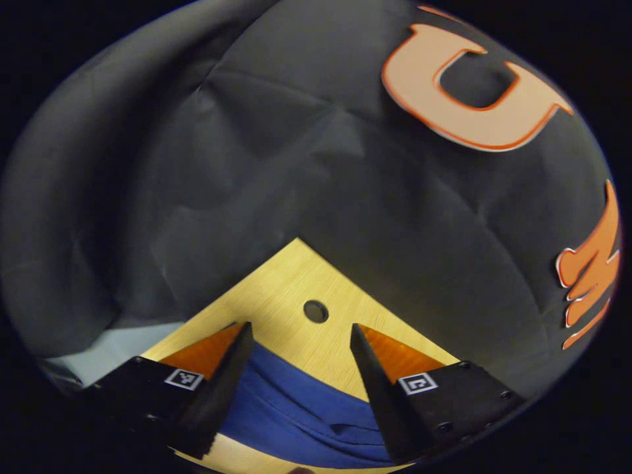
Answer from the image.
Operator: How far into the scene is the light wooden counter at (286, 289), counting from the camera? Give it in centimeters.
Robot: 40.7 centimeters
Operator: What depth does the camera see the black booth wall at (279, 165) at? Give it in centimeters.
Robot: 40.5 centimeters
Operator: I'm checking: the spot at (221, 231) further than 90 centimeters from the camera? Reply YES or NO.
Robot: NO
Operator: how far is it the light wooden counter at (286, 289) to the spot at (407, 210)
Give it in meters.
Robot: 0.286 meters
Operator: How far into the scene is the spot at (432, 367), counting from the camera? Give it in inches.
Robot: 3.0 inches
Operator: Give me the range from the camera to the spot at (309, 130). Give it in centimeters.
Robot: 33.8 centimeters
